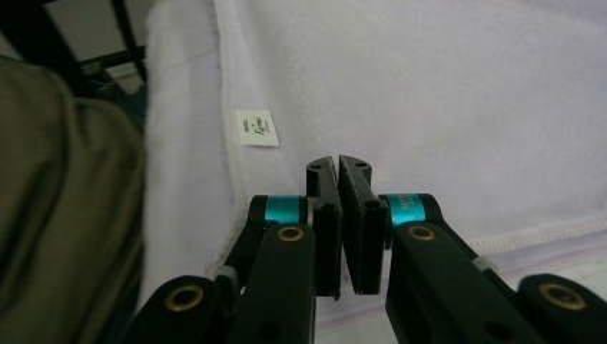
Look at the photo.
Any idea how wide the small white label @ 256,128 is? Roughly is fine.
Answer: 1 inch
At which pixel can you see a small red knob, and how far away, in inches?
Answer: Small red knob not visible
